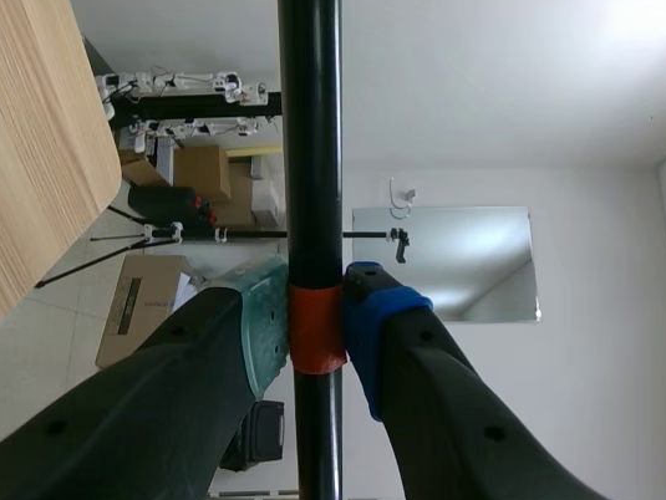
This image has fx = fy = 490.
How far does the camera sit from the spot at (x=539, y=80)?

About 1.78 metres.

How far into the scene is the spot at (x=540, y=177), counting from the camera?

About 2.44 metres.

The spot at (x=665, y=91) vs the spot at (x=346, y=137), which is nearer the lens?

The spot at (x=665, y=91).

